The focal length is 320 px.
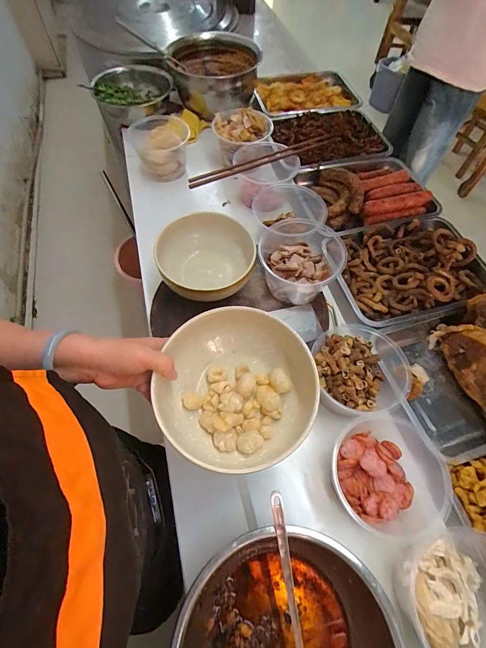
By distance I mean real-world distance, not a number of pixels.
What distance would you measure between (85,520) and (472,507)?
559 mm

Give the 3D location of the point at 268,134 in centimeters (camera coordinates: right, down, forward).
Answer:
(7.1, -53.1, 88.5)

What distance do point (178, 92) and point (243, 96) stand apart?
219mm

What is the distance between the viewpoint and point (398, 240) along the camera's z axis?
0.799m

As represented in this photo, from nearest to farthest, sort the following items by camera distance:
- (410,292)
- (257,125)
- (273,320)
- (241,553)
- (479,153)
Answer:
(273,320), (241,553), (410,292), (257,125), (479,153)

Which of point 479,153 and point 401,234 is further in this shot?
point 479,153

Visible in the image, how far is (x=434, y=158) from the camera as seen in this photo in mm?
1537

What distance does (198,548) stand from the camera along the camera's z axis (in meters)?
0.496

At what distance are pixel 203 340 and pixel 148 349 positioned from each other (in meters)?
0.086

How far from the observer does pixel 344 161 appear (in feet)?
3.045

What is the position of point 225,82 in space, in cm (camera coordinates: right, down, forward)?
(-5.3, -73.8, 96.5)

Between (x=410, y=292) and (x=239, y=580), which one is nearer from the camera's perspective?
(x=239, y=580)

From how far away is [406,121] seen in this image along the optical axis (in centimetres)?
158.2

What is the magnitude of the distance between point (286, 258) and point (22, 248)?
1.785 metres

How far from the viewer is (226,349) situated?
468mm

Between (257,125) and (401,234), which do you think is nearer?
(401,234)

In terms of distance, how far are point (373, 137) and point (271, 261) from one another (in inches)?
26.35

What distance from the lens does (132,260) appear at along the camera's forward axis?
5.098 feet

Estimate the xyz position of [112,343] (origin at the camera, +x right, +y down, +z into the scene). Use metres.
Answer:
(-0.154, 0.023, 0.373)

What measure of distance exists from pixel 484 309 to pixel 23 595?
2.581 feet

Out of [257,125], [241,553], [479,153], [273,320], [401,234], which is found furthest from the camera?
[479,153]

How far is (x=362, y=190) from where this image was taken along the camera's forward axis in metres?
0.801

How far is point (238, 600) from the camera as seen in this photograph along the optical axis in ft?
1.523
